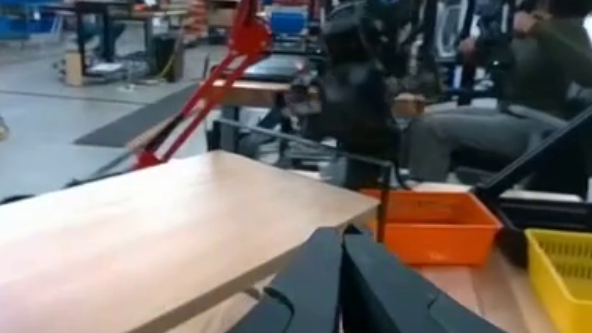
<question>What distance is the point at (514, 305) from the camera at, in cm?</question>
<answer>I'd say 53.8cm.</answer>
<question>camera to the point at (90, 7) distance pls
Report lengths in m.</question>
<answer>4.630m.</answer>
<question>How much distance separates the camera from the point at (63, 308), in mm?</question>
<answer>Roughly 260mm.</answer>
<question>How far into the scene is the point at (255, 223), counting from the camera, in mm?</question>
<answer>Around 366mm.</answer>
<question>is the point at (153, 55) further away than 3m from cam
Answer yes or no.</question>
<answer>yes</answer>
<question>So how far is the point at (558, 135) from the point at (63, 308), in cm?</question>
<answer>They're about 61.7cm apart.</answer>
